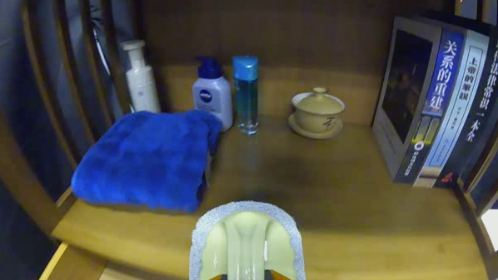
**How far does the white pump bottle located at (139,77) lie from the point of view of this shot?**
17.1 in

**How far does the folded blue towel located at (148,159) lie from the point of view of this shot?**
12.4 in

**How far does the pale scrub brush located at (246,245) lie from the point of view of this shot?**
5.5 in

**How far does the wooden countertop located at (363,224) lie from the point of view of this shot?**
10.7 in

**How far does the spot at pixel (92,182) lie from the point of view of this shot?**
11.4 in

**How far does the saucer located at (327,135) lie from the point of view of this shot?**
17.1 in

